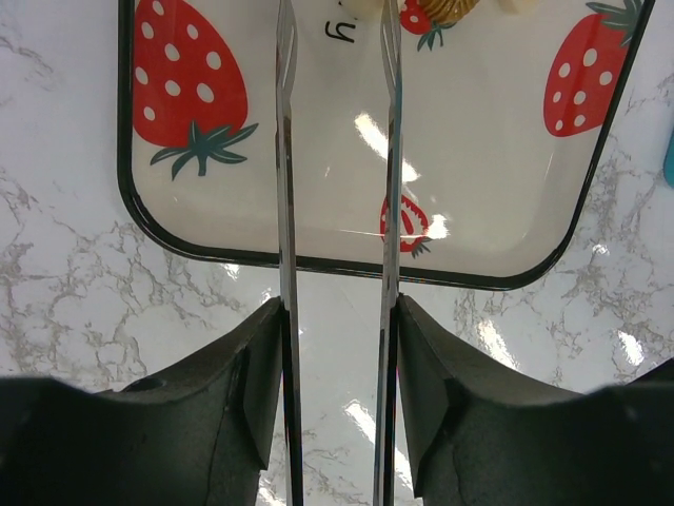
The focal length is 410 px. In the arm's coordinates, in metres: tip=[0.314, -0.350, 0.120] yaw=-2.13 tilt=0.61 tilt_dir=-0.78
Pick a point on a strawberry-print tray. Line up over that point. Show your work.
Strawberry-print tray: at (511, 95)
Spot straight below the gripper: (314, 238)
Error right in the picture ≈ 0.116 m
Error up in the picture ≈ 0.081 m
Picture right, in the arm's axes = (cos(yaw), sin(yaw)) = (cos(-2.13), sin(-2.13)) = (-0.531, -0.848)
Picture up, in the arm's axes = (-sin(yaw), cos(yaw)) = (0.848, -0.531)
Move = error right × picture right + error up × picture up = 0.116 × (-0.531, -0.848) + 0.081 × (0.848, -0.531) = (0.007, -0.141) m
Goal = tip + move = (0.314, -0.350) + (0.007, -0.141) = (0.321, -0.491) m
Length of the move = √(0.007² + (-0.141)²) = 0.141 m
Lined up to begin with (within 0.02 m)? 0.141 ≥ 0.02, so no
